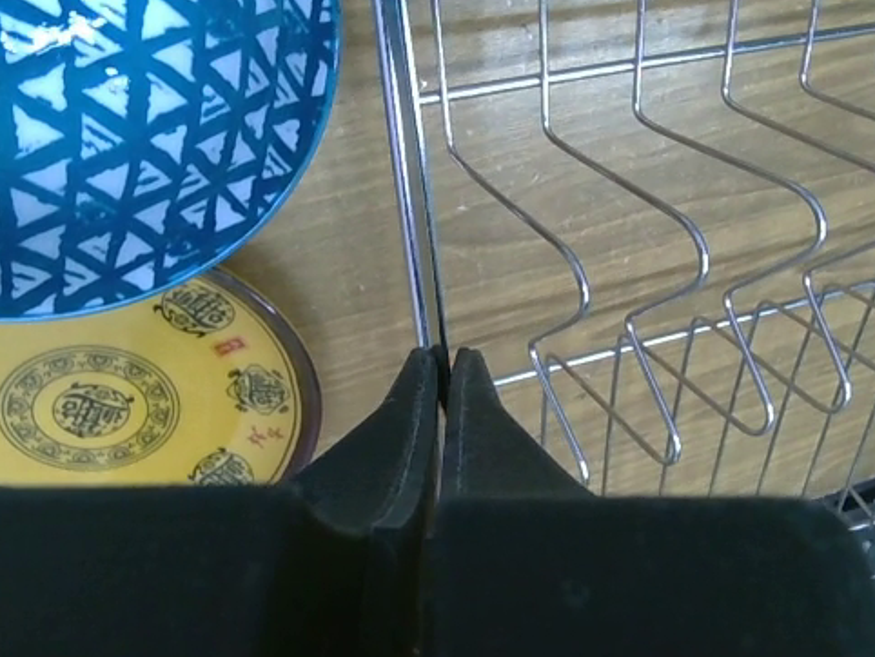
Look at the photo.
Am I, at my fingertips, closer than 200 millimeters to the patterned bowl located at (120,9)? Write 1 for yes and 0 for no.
1

